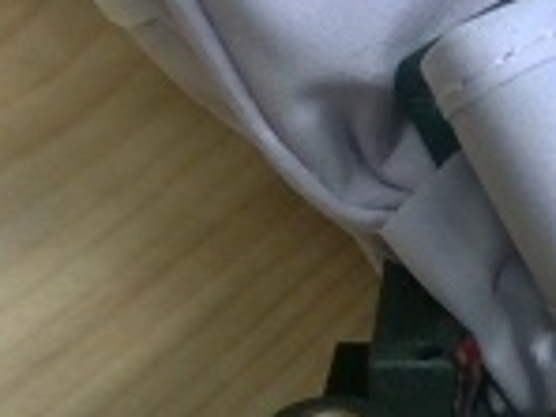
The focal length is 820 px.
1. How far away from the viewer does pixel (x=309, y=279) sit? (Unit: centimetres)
14 cm, roughly.
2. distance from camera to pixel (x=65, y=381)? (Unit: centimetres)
I'd say 13 cm.
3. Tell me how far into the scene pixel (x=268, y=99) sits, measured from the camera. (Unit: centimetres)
I'd say 8 cm.
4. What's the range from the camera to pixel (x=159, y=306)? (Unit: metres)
Approximately 0.14 m.
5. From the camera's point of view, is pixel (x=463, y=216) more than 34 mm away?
yes
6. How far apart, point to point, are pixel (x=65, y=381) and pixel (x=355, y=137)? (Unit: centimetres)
Close to 7 cm.
